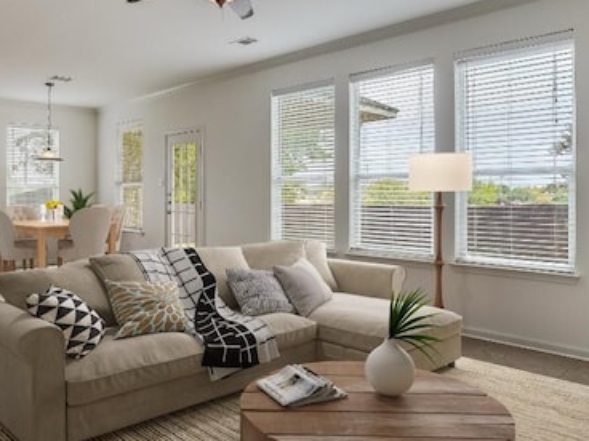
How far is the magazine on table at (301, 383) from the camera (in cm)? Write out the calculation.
Endpoints: (255, 382), (346, 395)
Real size ≈ 38.7 cm
Apparent size = √((346 - 255)² + (395 - 382)²) = 92 px
Focal length ≈ 520 px
Depth = focal length · real size / apparent size = 520 · 38.7 / 92 = 218.7 cm
